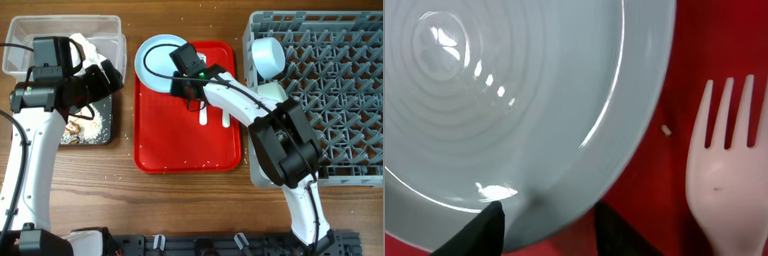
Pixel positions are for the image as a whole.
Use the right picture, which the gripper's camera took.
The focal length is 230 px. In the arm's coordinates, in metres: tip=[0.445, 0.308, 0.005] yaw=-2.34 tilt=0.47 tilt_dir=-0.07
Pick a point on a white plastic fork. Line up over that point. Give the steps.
White plastic fork: pixel (731, 177)
Spot straight below the gripper: (549, 212)
Offset right in the image ≈ 0.063 m
Offset up in the image ≈ 0.019 m
Image right, in the arm's axes = (cos(yaw), sin(yaw)) = (cos(-2.34), sin(-2.34)) = (-0.696, -0.718)
Image up, in the arm's axes = (-sin(yaw), cos(yaw)) = (0.718, -0.696)
Move = offset right × image right + offset up × image up = 0.063 × (-0.696, -0.718) + 0.019 × (0.718, -0.696) = (-0.030, -0.058) m
New position = tip + move = (0.445, 0.308) + (-0.030, -0.058) = (0.415, 0.250) m
Length of the move = √((-0.030)² + (-0.058)²) = 0.065 m
Lined up before moving (within 0.02 m)? 0.065 ≥ 0.02, so no
